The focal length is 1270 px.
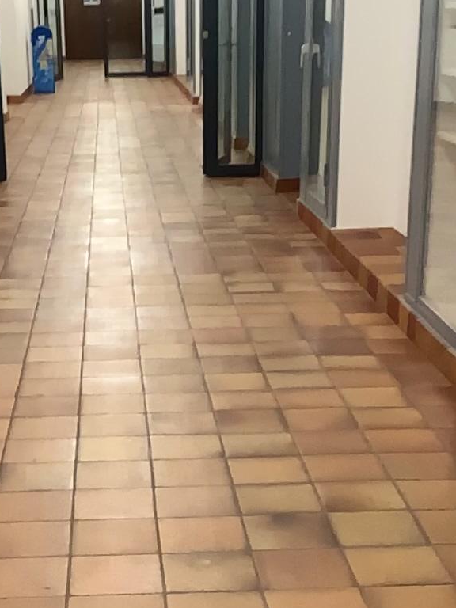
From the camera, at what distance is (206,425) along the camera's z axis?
14.4 feet

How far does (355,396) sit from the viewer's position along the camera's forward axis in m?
4.70

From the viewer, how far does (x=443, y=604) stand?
3.08m

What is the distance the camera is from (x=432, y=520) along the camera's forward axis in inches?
141

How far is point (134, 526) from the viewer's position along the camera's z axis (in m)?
3.54
